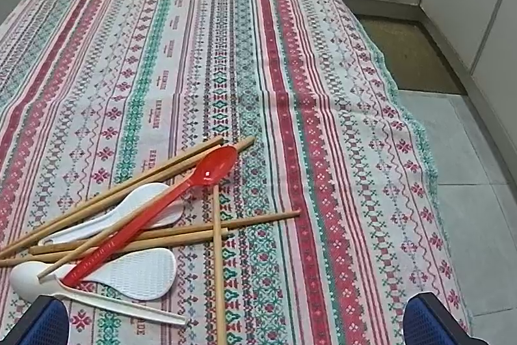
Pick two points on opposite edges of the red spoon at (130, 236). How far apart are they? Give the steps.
Physical span ≈ 18.7 cm
Opposite edges: (71, 286), (236, 149)
Span in pixels = √((236 − 71)² + (286 − 149)²) = 214 px
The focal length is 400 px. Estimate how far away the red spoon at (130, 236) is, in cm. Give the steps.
Depth = focal length × physical span / span in pixels = 400 × 18.7 / 214 = 35.0 cm
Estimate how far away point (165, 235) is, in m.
0.332
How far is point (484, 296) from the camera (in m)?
0.622
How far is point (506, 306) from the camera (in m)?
0.605
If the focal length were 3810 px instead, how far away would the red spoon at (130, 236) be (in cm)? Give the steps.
Depth = focal length × physical span / span in pixels = 3810 × 18.7 / 214 = 332.9 cm
